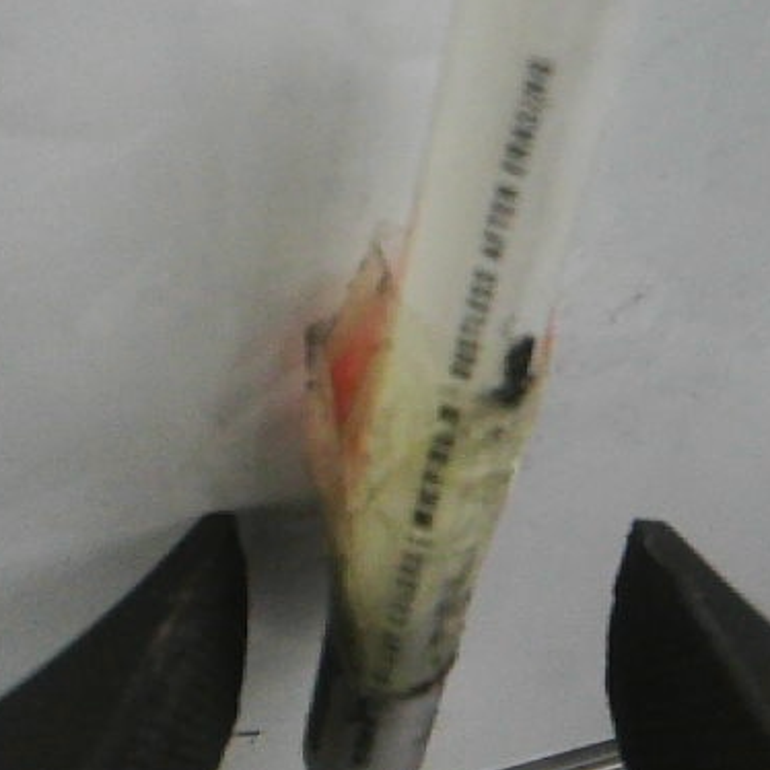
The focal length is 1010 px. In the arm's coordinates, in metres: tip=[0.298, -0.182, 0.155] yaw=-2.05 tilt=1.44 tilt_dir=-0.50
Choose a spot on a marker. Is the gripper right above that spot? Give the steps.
Marker: at (435, 351)
Going straight down, the gripper lands at: (429, 587)
Gap right in the image ≈ -0.009 m
Gap up in the image ≈ -0.009 m (as if seen from straight overhead; perspective puts the point's pixel above the landing spot)
Image right, in the arm's axes = (cos(yaw), sin(yaw)) = (cos(-2.05), sin(-2.05)) = (-0.461, -0.887)
Image up, in the arm's axes = (-sin(yaw), cos(yaw)) = (0.887, -0.461)
Move = gap right * image right + gap up * image up = -0.009 * (-0.461, -0.887) + (-0.009) * (0.887, -0.461) = (-0.004, 0.012) m
Target = tip + move = (0.298, -0.182) + (-0.004, 0.012) = (0.294, -0.170) m
Length of the move = sqrt((-0.004)^2 + 0.012^2) = 0.013 m
Lined up (within 0.02 m)? 0.013 < 0.02, so yes
